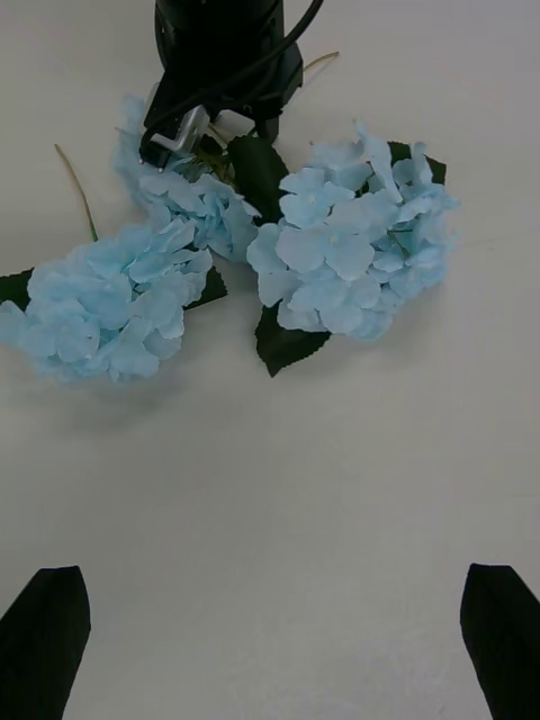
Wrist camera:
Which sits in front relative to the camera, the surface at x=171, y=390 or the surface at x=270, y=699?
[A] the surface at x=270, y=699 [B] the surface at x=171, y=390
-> [A] the surface at x=270, y=699
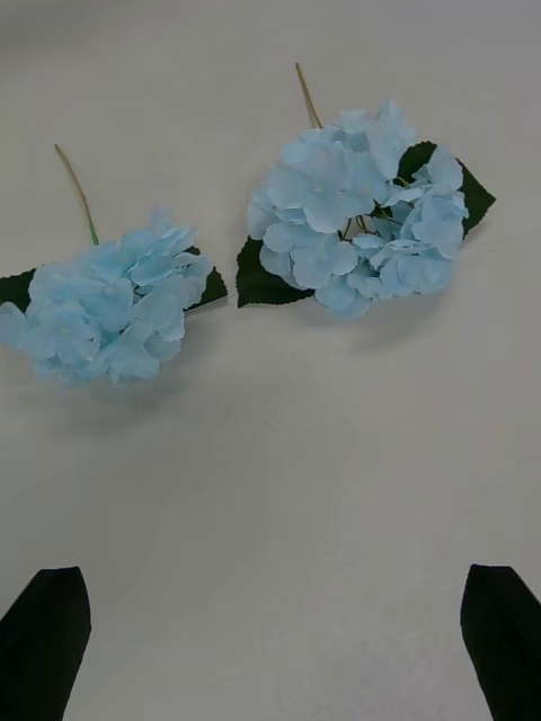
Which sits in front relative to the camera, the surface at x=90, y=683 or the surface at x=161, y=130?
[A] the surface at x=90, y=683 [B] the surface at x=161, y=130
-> [A] the surface at x=90, y=683
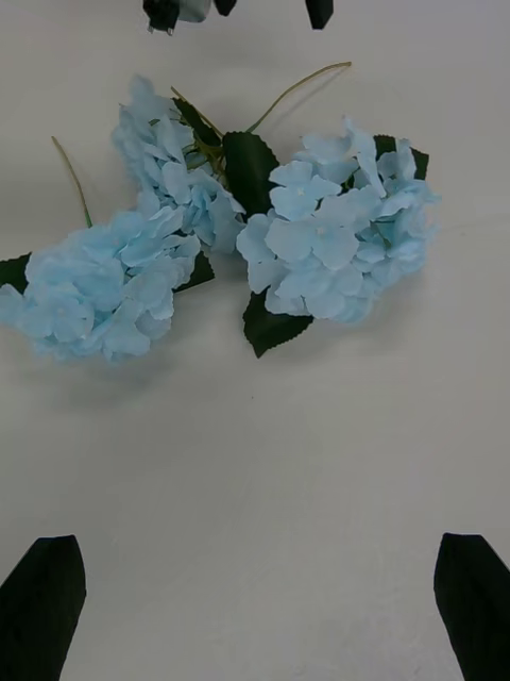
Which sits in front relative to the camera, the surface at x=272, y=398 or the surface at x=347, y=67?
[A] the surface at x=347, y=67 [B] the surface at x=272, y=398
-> [B] the surface at x=272, y=398
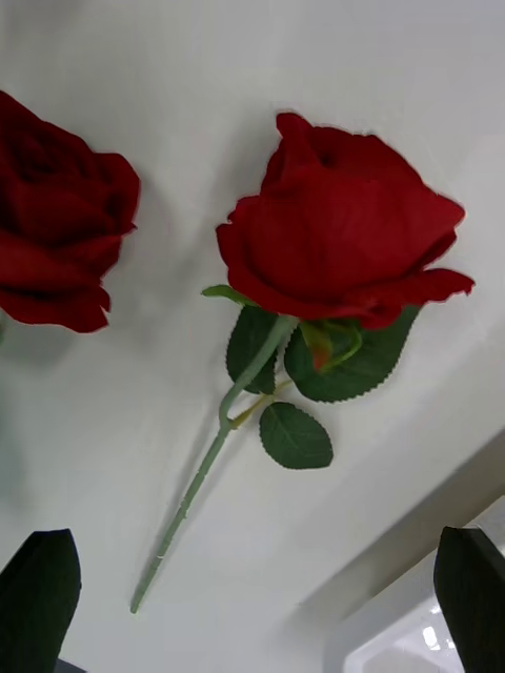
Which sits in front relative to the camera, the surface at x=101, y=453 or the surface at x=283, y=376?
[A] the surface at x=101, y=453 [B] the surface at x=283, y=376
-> [B] the surface at x=283, y=376
